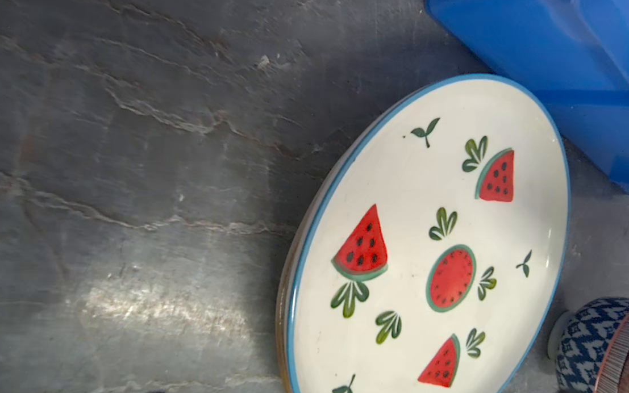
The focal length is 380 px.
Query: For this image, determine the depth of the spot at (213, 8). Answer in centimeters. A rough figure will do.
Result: 15 centimeters
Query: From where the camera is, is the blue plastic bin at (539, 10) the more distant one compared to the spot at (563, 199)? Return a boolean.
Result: false
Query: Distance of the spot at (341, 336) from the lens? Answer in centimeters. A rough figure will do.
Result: 19 centimeters
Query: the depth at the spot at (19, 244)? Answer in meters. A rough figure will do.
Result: 0.14 meters
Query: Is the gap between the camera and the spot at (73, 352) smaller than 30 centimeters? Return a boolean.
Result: true
